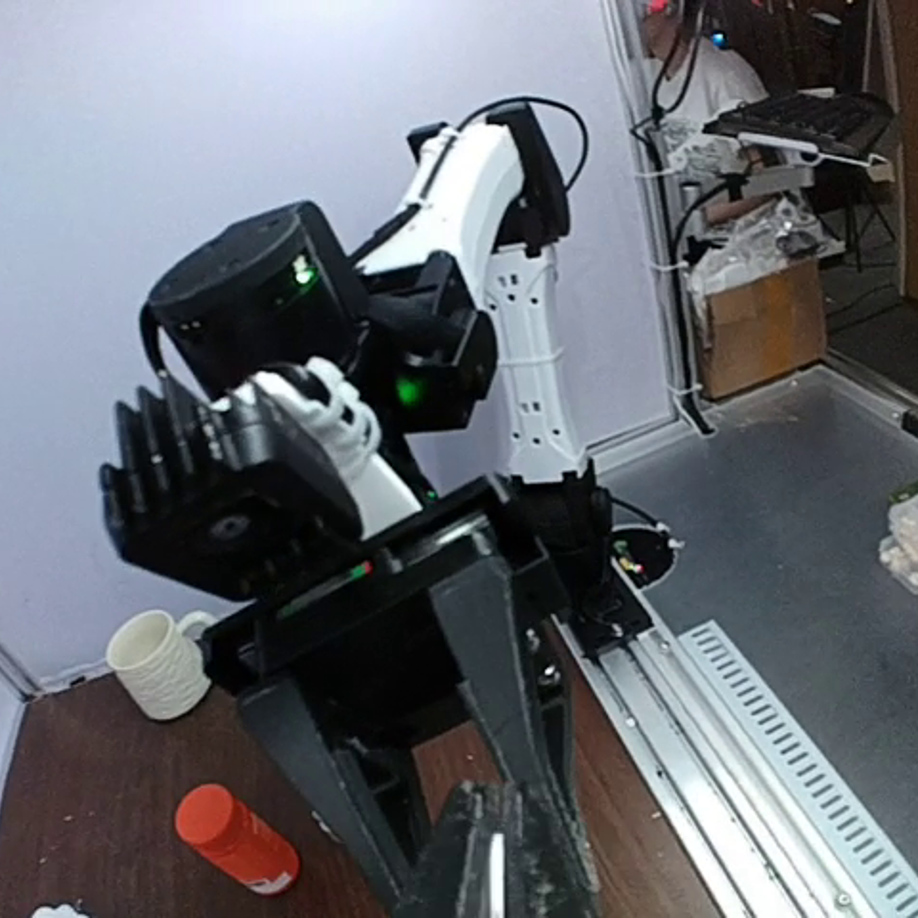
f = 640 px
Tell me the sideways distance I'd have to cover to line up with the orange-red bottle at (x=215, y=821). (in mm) Left by 202mm.
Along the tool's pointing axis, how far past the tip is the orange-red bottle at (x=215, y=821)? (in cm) 18.6cm.
